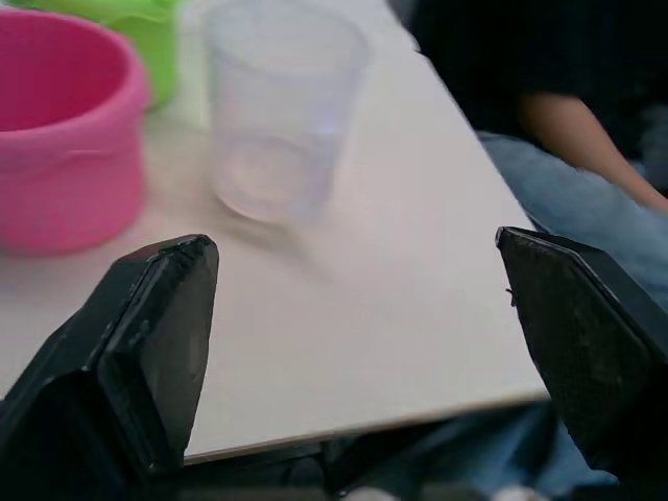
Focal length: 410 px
The depth of pixel [594, 466] is 6.6 cm.
The depth of pixel [221, 231] is 24.6 cm.
The depth of pixel [390, 413] is 20.9 cm.
The depth of pixel [24, 22] is 20.3 cm.
The depth of pixel [617, 349] is 6.1 cm.
The depth of pixel [543, 290] is 8.0 cm.
From the lens, pixel [528, 255] is about 8.5 cm away.
